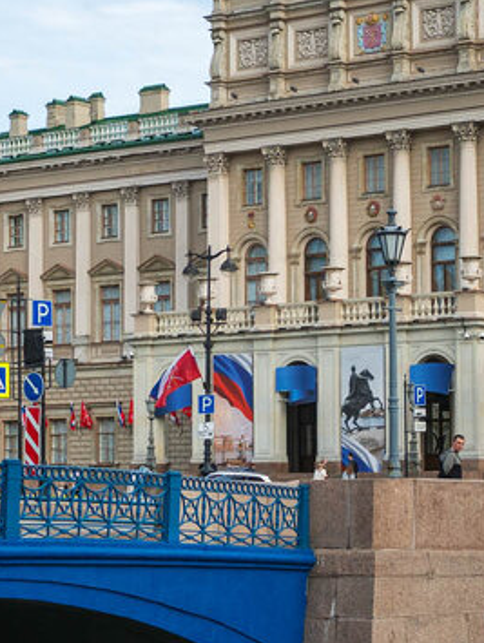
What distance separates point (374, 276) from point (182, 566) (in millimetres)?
45249

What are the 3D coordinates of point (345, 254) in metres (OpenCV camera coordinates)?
(3.92, -2.54, 73.45)

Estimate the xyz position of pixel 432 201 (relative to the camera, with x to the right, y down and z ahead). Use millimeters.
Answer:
(7101, -4458, 72273)

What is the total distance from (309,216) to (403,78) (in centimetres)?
698

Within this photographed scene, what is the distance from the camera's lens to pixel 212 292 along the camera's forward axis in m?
79.1

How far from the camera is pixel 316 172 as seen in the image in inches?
2968

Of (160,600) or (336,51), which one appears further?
(336,51)

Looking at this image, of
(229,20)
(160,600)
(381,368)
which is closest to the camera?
(160,600)

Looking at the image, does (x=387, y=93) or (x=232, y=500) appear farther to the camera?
(x=387, y=93)

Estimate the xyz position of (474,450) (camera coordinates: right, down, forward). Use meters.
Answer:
(7.77, 4.31, 64.50)

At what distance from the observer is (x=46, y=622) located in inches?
1174

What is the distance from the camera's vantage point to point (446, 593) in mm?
30036

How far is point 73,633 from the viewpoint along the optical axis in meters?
30.6

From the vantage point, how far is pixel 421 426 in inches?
2188

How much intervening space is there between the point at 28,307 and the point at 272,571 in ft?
168

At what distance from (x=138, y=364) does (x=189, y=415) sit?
2.74 m

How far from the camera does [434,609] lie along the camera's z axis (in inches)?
1175

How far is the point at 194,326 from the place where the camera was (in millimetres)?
70956

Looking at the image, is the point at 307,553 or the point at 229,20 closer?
the point at 307,553

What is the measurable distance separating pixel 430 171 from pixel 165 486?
4573cm

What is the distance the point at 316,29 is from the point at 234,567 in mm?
48729

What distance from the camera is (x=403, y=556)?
29.6m

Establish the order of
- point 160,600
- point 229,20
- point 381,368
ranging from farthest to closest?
point 229,20
point 381,368
point 160,600
